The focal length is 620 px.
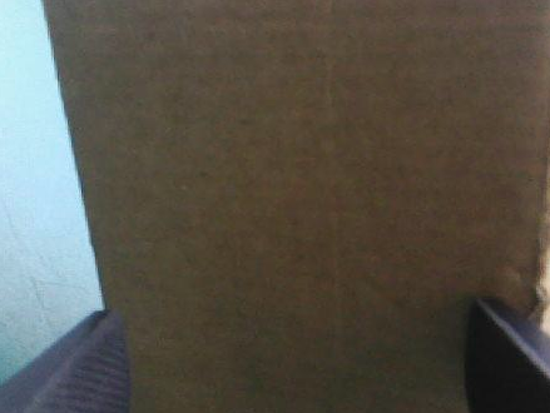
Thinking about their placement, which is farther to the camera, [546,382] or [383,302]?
[383,302]

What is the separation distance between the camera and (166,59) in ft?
0.39

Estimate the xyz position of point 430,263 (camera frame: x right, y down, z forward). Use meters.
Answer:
(0.030, 0.011, 0.119)

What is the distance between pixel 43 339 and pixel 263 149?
349 mm

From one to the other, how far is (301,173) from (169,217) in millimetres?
31

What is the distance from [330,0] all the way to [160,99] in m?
0.04

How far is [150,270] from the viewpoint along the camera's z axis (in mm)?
139

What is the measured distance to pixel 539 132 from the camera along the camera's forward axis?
4.12 inches

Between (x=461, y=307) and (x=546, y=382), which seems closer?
(x=546, y=382)

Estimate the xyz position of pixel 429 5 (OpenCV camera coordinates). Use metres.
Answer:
(0.025, -0.033, 0.101)

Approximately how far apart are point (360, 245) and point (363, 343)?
0.02 m

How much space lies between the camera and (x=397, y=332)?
12.7cm

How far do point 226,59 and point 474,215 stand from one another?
2.14 inches

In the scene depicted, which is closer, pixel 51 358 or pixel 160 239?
pixel 51 358

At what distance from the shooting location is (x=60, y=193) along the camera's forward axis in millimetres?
486

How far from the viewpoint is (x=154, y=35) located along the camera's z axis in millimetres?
117

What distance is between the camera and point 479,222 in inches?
4.47

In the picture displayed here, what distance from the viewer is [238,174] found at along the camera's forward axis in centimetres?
12.4

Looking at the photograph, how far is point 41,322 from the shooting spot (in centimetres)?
42.3

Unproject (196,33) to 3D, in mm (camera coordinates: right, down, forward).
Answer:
(-15, -32, 115)
